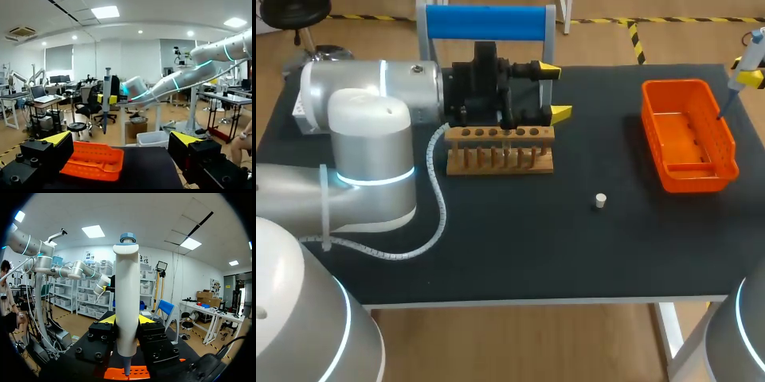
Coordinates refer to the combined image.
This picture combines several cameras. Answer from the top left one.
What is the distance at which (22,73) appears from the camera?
4164mm

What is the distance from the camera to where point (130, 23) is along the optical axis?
335.7cm

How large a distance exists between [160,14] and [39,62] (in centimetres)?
566.7

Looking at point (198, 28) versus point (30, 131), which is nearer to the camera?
point (30, 131)

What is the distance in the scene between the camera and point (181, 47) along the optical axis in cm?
496.4

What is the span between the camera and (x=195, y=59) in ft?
1.891

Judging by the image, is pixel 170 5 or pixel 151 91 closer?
pixel 151 91

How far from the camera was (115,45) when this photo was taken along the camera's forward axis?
16.308ft

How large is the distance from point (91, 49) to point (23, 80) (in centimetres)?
353.7

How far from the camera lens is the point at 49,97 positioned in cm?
207.1

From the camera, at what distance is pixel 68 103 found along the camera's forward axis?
4602 mm

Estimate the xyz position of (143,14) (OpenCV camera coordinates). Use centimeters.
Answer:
(45.5, -201.2, 287.1)

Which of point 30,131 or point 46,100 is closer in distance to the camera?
point 46,100

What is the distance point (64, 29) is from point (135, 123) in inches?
137.27

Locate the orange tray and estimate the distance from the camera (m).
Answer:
[91, 160], 0.540 m

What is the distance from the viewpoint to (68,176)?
0.410 metres

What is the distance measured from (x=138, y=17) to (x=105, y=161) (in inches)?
139.25

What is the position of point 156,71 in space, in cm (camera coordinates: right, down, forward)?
(124.6, -88.9, 517.4)
